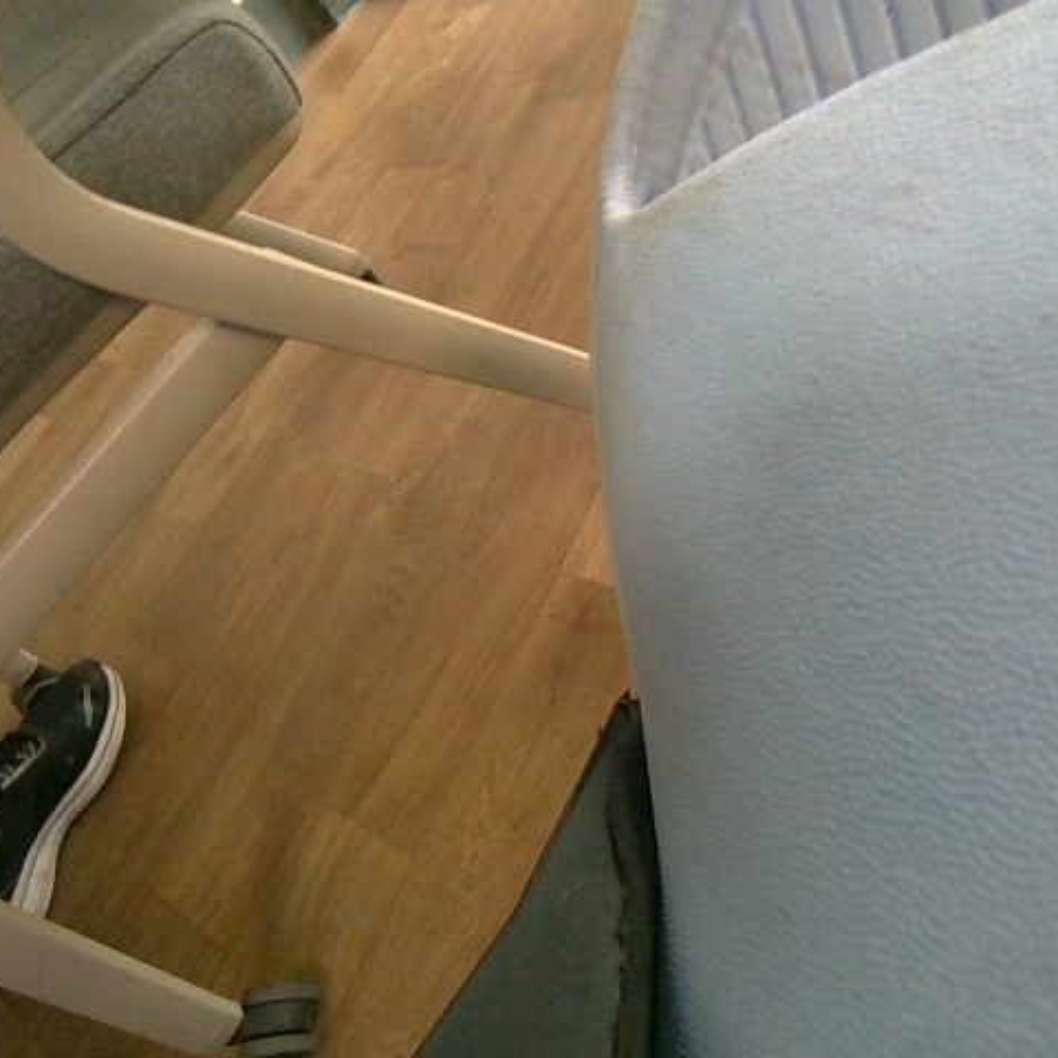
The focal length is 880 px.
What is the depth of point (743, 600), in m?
0.065
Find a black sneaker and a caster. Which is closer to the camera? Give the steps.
Black sneaker: pixel (12, 781), depth ~ 75.3 cm
Caster: pixel (278, 1017), depth ~ 57.2 cm
Comparison: 57.2 < 75.3
Closer: caster
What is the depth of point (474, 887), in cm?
59.0
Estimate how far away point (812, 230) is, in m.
0.063
